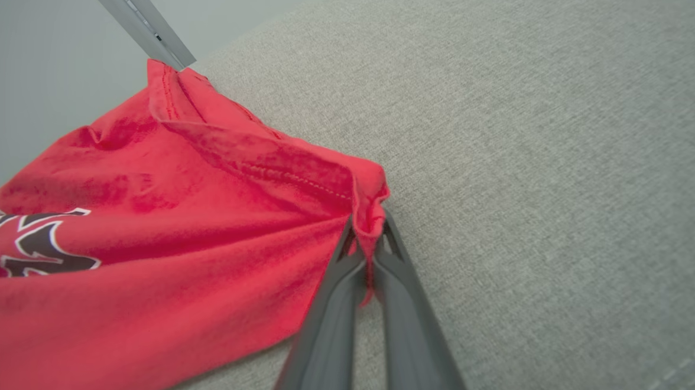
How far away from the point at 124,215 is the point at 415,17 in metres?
0.241

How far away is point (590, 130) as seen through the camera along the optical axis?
123 millimetres

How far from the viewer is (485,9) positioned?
199 mm

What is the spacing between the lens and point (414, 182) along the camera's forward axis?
135 millimetres

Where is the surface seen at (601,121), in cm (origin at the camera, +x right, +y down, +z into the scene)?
(11.4, -3.3, 12.3)

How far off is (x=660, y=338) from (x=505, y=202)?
63mm

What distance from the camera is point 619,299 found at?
0.296 feet

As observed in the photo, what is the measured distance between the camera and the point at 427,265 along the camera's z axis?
11.5 cm

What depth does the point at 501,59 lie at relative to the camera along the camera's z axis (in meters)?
0.163

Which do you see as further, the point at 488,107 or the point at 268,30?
the point at 268,30

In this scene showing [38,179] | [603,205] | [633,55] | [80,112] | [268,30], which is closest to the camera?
[603,205]

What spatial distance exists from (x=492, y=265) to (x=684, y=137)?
9.9cm

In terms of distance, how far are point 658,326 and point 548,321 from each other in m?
0.032

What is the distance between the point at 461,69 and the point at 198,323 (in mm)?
185

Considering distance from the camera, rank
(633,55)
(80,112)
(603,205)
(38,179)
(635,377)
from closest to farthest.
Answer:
(635,377), (603,205), (633,55), (38,179), (80,112)

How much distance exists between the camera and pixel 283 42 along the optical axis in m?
0.269

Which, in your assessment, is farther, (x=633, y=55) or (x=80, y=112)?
(x=80, y=112)

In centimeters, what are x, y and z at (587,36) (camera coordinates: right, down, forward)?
(13.6, -9.0, 15.4)

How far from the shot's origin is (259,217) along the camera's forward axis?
0.465 ft

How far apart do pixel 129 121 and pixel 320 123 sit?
0.151 metres

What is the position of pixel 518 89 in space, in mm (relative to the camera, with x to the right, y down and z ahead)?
(89, -55, 146)

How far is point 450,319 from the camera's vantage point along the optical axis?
0.339ft
